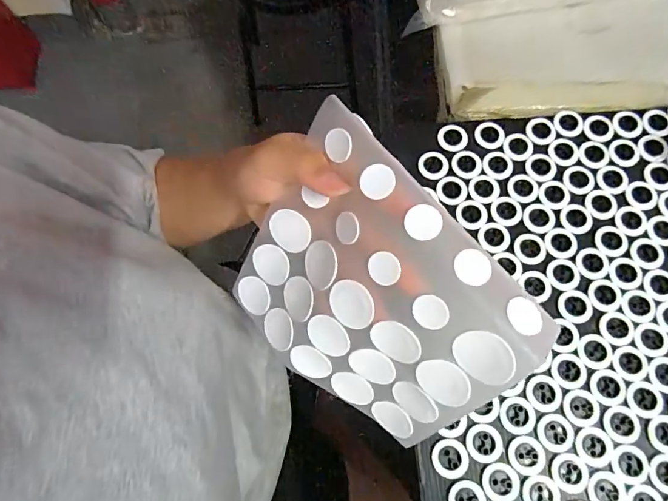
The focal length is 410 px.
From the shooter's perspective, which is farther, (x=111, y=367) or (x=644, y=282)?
(x=644, y=282)

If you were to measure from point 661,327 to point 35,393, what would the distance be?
458mm

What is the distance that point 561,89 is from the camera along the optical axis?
0.417 meters

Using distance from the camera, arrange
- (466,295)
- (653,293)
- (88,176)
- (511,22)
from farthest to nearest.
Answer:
(511,22) > (653,293) > (88,176) > (466,295)

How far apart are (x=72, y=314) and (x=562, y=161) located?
0.420m

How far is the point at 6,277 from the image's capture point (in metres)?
0.210

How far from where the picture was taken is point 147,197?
0.346 m

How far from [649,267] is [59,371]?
45.6 cm

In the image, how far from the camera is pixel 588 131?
40.0cm

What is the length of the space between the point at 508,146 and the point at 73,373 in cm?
39.6

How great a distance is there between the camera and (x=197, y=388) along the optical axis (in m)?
0.289

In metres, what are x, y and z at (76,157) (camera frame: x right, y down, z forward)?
(-0.174, -0.063, 0.272)

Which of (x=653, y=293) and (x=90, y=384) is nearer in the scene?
(x=90, y=384)

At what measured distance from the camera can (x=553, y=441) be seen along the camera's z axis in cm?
32.9

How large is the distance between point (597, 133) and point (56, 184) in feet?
1.502

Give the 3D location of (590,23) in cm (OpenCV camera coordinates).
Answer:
(27.7, -24.5, 44.4)

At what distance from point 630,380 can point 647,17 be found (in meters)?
0.385

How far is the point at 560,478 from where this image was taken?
32.3cm

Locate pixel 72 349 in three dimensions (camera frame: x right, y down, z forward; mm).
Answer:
(-148, 56, 228)

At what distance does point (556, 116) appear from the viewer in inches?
15.99

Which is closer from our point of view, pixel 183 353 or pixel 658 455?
pixel 183 353

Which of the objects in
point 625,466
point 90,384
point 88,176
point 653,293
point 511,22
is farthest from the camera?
point 511,22

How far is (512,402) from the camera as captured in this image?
33.8cm
